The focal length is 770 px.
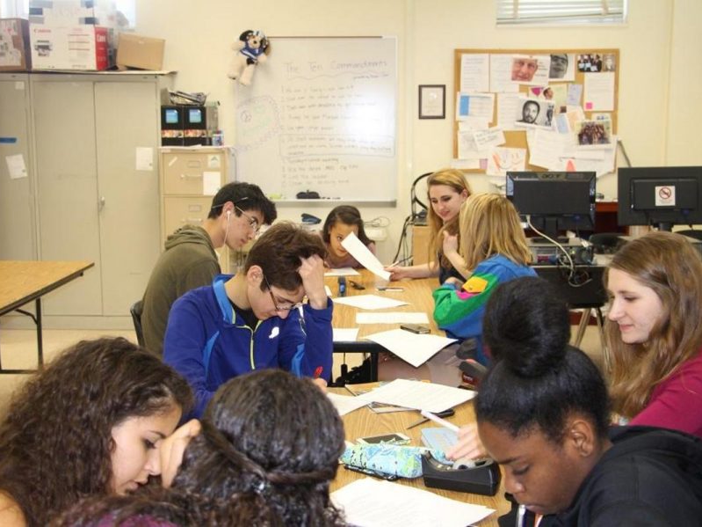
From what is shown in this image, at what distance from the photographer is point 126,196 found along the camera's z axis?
19.7 feet

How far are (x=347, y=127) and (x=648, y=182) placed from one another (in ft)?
8.38

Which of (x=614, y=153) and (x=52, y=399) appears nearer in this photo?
(x=52, y=399)

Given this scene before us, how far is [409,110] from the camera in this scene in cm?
619

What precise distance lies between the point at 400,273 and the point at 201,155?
220 centimetres

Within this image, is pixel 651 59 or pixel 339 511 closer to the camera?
pixel 339 511

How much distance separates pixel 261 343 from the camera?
7.85ft

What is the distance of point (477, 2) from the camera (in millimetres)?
6087

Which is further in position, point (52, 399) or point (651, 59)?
point (651, 59)

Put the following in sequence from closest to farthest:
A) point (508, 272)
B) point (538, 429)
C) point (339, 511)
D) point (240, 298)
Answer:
point (339, 511) → point (538, 429) → point (240, 298) → point (508, 272)

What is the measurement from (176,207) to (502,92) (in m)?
2.69

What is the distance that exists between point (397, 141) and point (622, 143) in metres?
1.79

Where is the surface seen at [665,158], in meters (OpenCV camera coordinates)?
(2.50, -0.83, 6.13)

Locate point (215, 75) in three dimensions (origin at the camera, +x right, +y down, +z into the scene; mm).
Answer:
(-1091, -1516, 6230)

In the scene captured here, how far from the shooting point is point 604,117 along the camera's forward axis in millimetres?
6112

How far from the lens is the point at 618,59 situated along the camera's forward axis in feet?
19.9

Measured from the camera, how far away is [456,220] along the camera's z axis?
3.87 m

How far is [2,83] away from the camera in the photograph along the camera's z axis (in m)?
5.88

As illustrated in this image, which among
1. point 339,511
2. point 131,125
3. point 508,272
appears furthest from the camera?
point 131,125

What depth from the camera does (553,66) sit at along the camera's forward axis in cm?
608

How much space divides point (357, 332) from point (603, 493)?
1999 mm

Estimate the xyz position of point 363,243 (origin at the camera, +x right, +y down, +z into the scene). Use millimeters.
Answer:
(72, -118, 4512)

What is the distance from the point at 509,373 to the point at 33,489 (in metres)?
0.79
